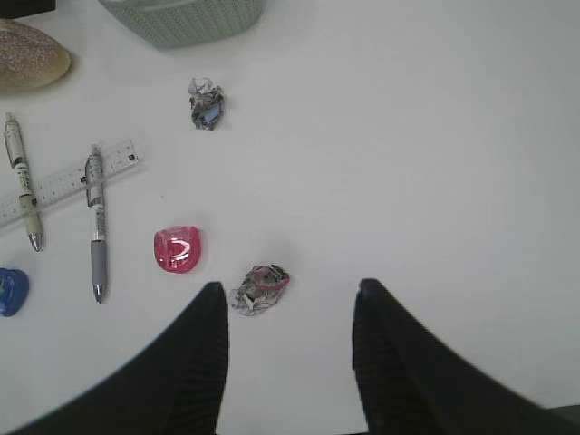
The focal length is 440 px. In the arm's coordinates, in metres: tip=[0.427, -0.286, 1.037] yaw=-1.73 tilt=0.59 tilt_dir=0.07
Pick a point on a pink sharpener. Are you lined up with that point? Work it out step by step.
Pink sharpener: at (178, 245)
Spot straight below the gripper: (326, 273)
Offset right in the picture ≈ -0.128 m
Offset up in the picture ≈ 0.025 m
Picture right, in the arm's axes = (cos(yaw), sin(yaw)) = (cos(-1.73), sin(-1.73)) = (-0.159, -0.987)
Picture up, in the arm's axes = (-sin(yaw), cos(yaw)) = (0.987, -0.159)
Move = offset right × picture right + offset up × picture up = -0.128 × (-0.159, -0.987) + 0.025 × (0.987, -0.159) = (0.045, 0.122) m
Target = tip + move = (0.427, -0.286) + (0.045, 0.122) = (0.472, -0.164) m
Length of the move = √(0.045² + 0.122²) = 0.130 m
Lined up (within 0.02 m)? 0.130 ≥ 0.02, so no
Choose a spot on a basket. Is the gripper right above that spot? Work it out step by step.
Basket: at (169, 23)
Spot straight below the gripper: (326, 273)
Offset right in the picture ≈ -0.135 m
Offset up in the picture ≈ 0.221 m
Picture right, in the arm's axes = (cos(yaw), sin(yaw)) = (cos(-1.73), sin(-1.73)) = (-0.159, -0.987)
Picture up, in the arm's axes = (-sin(yaw), cos(yaw)) = (0.987, -0.159)
Move = offset right × picture right + offset up × picture up = -0.135 × (-0.159, -0.987) + 0.221 × (0.987, -0.159) = (0.240, 0.098) m
Target = tip + move = (0.427, -0.286) + (0.240, 0.098) = (0.667, -0.188) m
Length of the move = √(0.240² + 0.098²) = 0.259 m
Lined up (within 0.02 m)? 0.259 ≥ 0.02, so no
